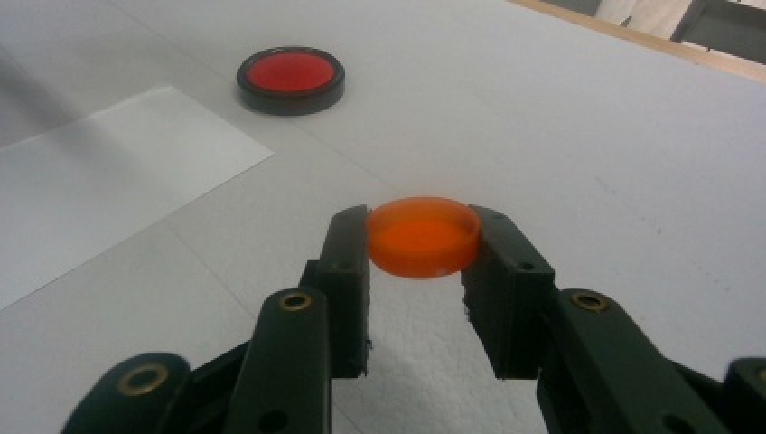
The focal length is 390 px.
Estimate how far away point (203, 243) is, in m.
0.171
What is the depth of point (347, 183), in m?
0.201
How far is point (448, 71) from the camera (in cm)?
29.0
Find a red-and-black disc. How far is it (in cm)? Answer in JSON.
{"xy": [291, 76], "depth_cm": 24.9}
